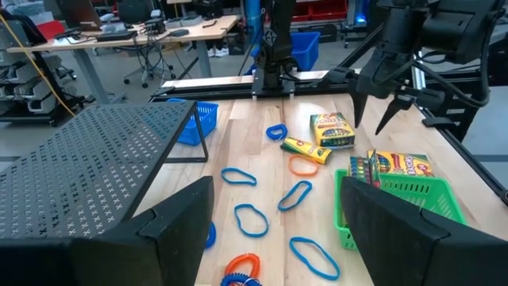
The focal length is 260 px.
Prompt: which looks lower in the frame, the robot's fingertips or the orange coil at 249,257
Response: The orange coil at 249,257 is lower in the frame.

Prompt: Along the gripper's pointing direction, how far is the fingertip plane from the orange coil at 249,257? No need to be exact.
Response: Roughly 182 millimetres ahead of the tips.

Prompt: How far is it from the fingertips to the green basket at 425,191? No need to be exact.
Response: It's 363 millimetres.

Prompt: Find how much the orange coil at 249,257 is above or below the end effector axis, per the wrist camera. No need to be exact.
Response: Offset is 210 millimetres down.

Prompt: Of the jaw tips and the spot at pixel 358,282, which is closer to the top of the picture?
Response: The jaw tips are nearer the top of the picture than the spot at pixel 358,282.

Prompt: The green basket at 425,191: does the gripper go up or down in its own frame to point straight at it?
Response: Shift down.

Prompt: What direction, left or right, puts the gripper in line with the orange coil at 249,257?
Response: Left!

